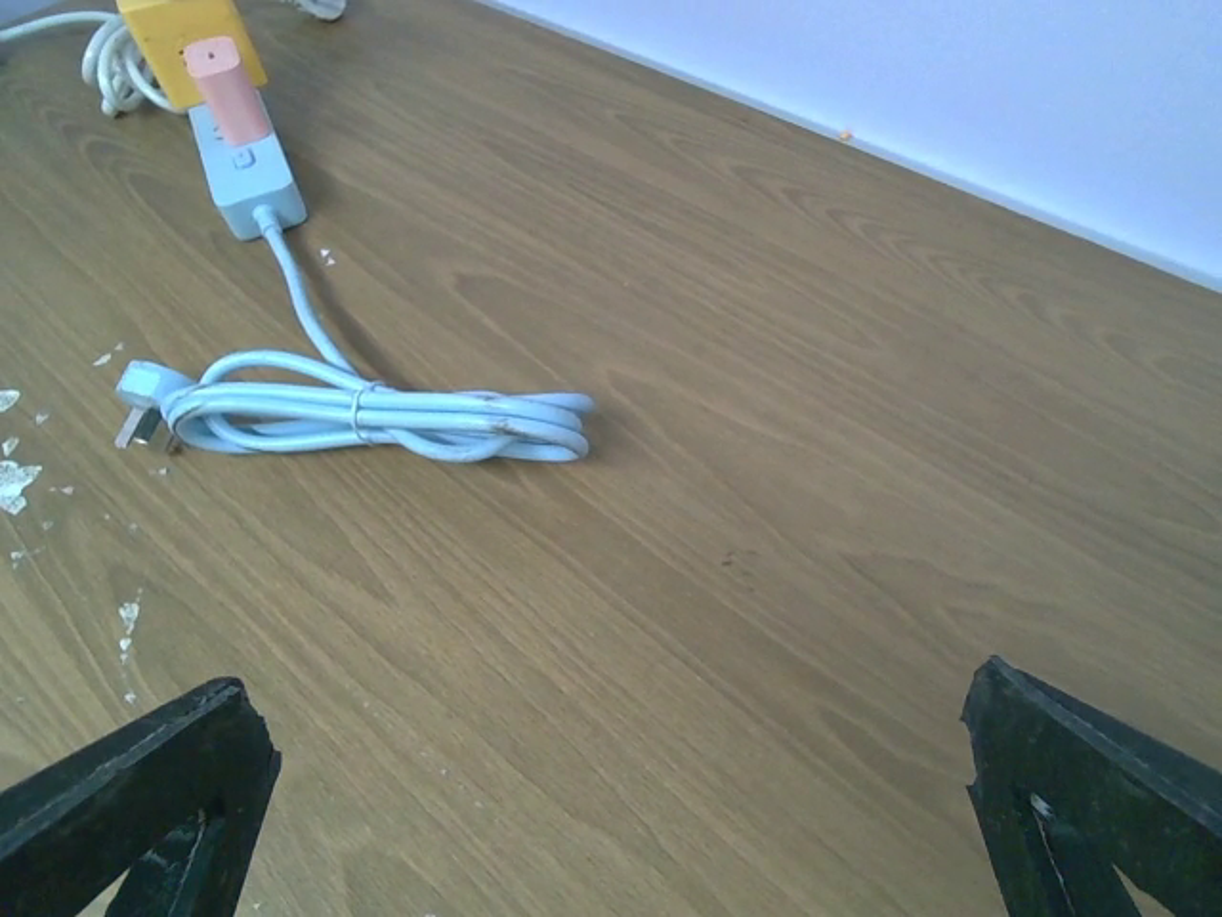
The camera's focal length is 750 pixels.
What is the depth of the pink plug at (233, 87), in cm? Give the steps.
Physical size ≈ 2.7 cm
Edges: (205, 101), (250, 80)
Size in pixels = √((250 - 205)² + (101 - 80)²) = 50 px
Distance = focal length · physical size / size in pixels = 750 · 2.7 / 50 = 40.5 cm
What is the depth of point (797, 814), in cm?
24.0
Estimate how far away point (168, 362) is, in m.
0.372
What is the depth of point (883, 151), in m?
0.449
